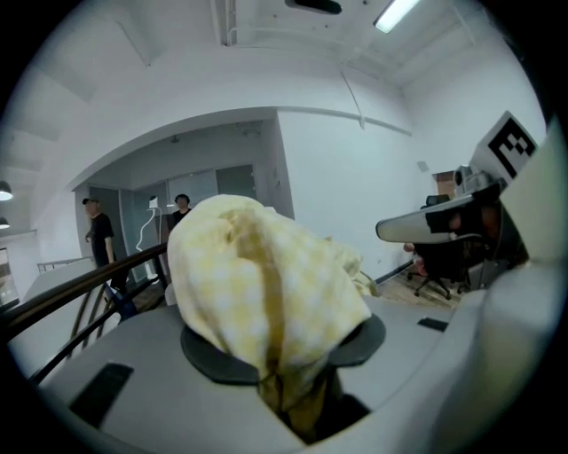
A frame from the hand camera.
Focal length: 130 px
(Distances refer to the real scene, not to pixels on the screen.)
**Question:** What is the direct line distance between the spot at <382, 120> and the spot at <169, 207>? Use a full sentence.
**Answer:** The 3D distance between the spot at <382, 120> and the spot at <169, 207> comes to 4.32 m.

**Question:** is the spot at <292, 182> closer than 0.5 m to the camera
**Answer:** nope

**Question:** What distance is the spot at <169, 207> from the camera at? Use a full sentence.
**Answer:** The camera depth at the spot at <169, 207> is 2.62 m.

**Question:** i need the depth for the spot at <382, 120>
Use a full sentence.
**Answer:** The spot at <382, 120> lies at roughly 1.25 m from the camera.

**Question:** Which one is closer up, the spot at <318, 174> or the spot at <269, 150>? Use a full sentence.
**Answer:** When the spot at <318, 174> and the spot at <269, 150> are compared by distance to the camera, the closer is the spot at <318, 174>.

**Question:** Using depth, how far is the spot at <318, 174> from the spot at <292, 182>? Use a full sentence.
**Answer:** A string stretched from the spot at <318, 174> to the spot at <292, 182> would measure 0.27 m.

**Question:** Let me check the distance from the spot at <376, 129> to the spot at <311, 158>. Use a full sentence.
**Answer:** Measured point to point, the spot at <376, 129> and the spot at <311, 158> are 1.13 m apart.

